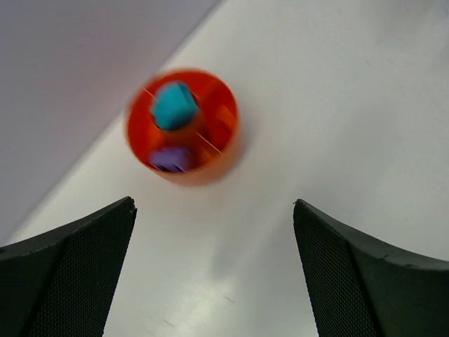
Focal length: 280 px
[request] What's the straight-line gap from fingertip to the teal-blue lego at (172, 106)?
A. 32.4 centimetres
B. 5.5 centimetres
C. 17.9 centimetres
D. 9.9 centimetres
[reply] C
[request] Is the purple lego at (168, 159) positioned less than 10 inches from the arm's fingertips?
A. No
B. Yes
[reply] B
